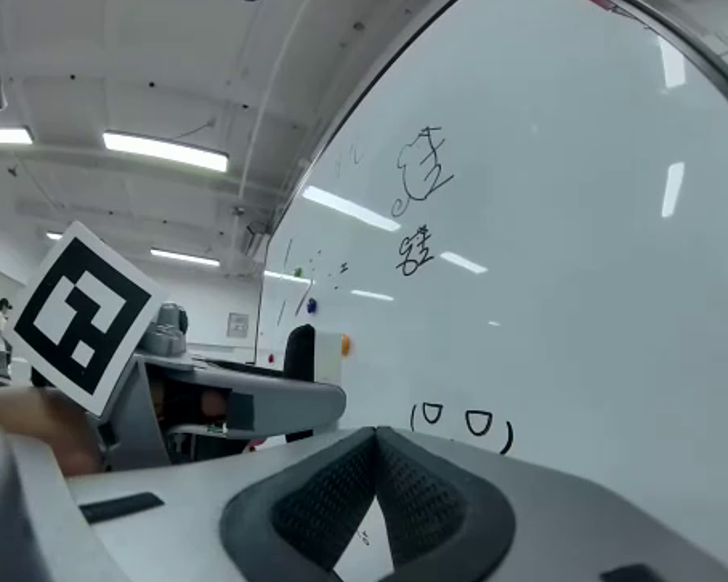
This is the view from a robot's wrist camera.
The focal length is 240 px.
Input: For the log: distance between the whiteboard located at (584, 271) and the surface at (598, 374)?
Output: 2.2 inches
Input: Can you tell me which is farther away, the whiteboard located at (584, 271) or the surface at (250, 494)?
Output: the whiteboard located at (584, 271)
Input: So how far away from us is the surface at (425, 186) in this picture?
Output: 9.3 inches
